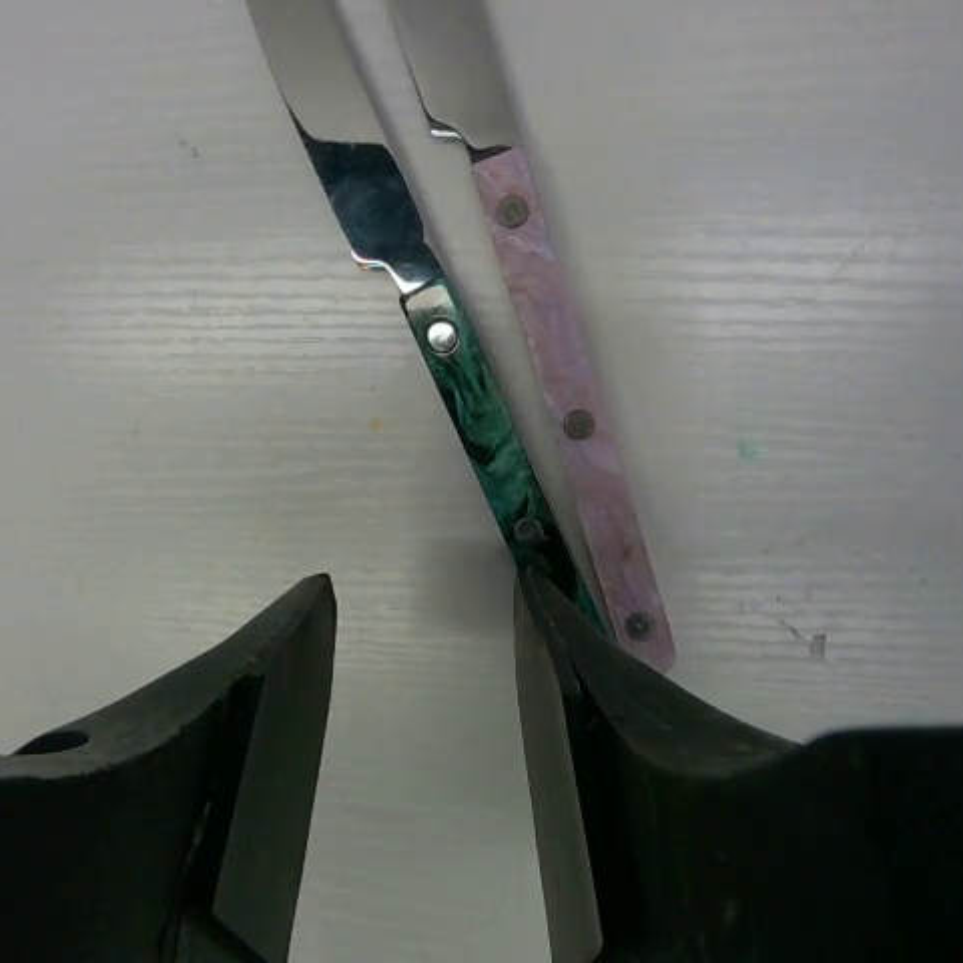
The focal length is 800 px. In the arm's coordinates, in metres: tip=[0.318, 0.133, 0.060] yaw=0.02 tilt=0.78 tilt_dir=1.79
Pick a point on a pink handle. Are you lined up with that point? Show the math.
Pink handle: pixel (502, 179)
Where the gripper would land if lowered straight down: (461, 550)
Gap right in the image ≈ 0.012 m
Gap up in the image ≈ 0.081 m
Image right, in the arm's axes = (cos(yaw), sin(yaw)) = (cos(0.02), sin(0.02)) = (1.000, 0.020)
Image up, in the arm's axes = (-sin(yaw), cos(yaw)) = (-0.020, 1.000)
Move = gap right × image right + gap up × image up = 0.012 × (1.000, 0.020) + 0.081 × (-0.020, 1.000) = (0.010, 0.081) m
New position = tip + move = (0.318, 0.133) + (0.010, 0.081) = (0.328, 0.214) m
Distance to move = √(0.010² + 0.081²) = 0.082 m
Lined up (within 0.02 m)? 0.082 ≥ 0.02, so no
